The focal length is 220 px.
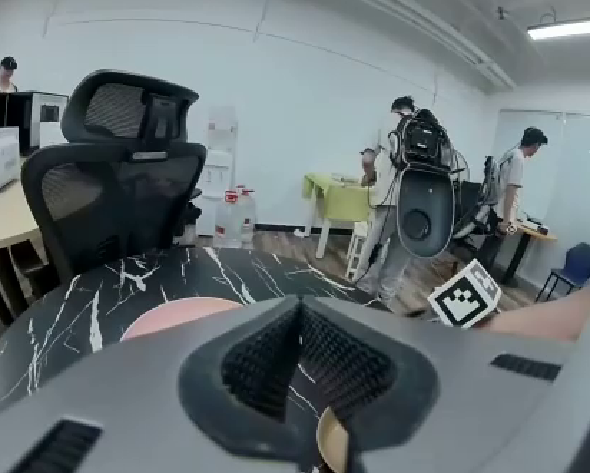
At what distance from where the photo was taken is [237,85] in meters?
1.733

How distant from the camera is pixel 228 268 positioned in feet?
1.813

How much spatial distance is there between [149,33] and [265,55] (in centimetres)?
122.7

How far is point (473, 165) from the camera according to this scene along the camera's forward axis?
2.885 m

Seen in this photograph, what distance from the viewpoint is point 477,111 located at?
8.128 ft

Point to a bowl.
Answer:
(330, 443)

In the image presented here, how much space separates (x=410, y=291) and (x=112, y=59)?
367.9 cm

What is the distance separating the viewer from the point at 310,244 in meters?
2.355

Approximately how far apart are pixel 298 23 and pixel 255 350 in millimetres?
2655

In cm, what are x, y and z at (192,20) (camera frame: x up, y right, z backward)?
(204.3, -103.2, -134.0)

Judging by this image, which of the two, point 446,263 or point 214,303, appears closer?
point 214,303

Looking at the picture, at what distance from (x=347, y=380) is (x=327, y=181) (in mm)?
1964

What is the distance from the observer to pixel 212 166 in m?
1.831

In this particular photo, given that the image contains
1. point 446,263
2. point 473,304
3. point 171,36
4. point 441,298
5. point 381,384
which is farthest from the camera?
point 446,263

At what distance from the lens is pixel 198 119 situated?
5.860ft

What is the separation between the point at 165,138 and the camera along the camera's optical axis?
41.0 centimetres

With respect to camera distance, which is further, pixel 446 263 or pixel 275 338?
pixel 446 263

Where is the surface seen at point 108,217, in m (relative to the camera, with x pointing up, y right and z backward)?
(0.029, -0.467, -0.444)
